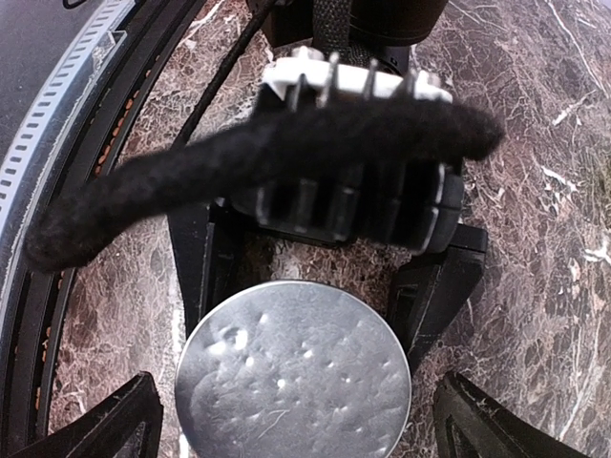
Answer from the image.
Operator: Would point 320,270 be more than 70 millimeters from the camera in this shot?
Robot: Yes.
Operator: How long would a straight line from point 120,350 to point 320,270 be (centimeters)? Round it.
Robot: 13 centimeters.
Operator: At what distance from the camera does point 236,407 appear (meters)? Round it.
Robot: 0.10 meters.
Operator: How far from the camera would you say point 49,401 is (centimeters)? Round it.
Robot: 15 centimeters.
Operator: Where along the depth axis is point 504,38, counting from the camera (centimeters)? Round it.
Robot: 23 centimeters.
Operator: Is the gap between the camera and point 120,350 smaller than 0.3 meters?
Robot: Yes.
